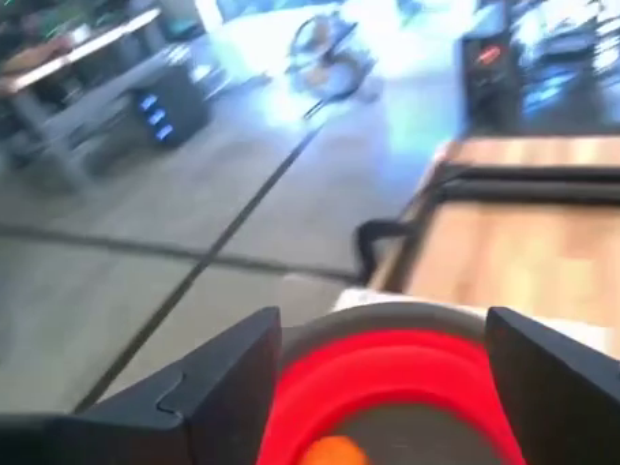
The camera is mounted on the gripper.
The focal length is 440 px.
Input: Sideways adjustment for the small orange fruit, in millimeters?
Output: Left by 20mm
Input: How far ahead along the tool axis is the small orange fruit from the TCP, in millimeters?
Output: About 98mm
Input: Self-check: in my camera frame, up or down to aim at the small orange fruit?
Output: Down
